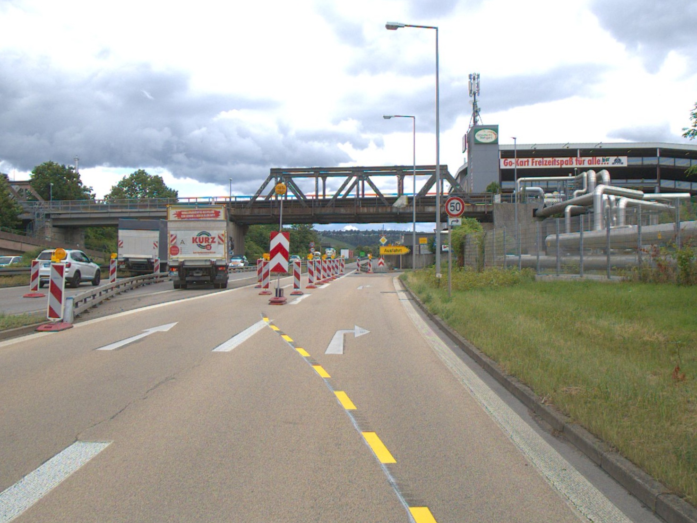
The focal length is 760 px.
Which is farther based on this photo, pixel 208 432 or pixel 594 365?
pixel 594 365

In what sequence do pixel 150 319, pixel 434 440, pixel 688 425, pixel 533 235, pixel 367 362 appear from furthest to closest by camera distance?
pixel 533 235
pixel 150 319
pixel 367 362
pixel 434 440
pixel 688 425

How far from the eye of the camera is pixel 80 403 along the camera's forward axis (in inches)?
309

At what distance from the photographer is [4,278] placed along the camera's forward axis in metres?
35.3

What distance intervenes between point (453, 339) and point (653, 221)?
11737 millimetres

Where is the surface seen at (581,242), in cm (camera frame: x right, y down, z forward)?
(887, -67, 2905)

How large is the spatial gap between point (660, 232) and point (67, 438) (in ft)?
66.3

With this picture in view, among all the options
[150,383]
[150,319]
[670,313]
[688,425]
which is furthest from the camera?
[150,319]

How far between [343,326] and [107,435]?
10.5 metres

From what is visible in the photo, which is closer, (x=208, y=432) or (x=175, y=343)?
(x=208, y=432)

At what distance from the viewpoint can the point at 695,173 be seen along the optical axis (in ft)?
52.7

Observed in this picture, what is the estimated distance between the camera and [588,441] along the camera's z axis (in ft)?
20.7

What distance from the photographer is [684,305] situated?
1577cm

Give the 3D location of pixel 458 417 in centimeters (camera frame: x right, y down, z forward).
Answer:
(106, 144, 742)

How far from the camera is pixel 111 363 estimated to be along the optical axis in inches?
423

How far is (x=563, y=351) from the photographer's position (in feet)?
34.4

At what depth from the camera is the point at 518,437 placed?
6590mm

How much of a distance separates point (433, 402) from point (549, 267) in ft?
84.4

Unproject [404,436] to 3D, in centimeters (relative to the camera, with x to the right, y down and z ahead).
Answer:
(49, 145, 664)

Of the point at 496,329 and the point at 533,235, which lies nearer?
the point at 496,329

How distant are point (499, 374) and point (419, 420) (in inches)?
112

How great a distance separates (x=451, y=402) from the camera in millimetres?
8080

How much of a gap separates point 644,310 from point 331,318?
7.19m
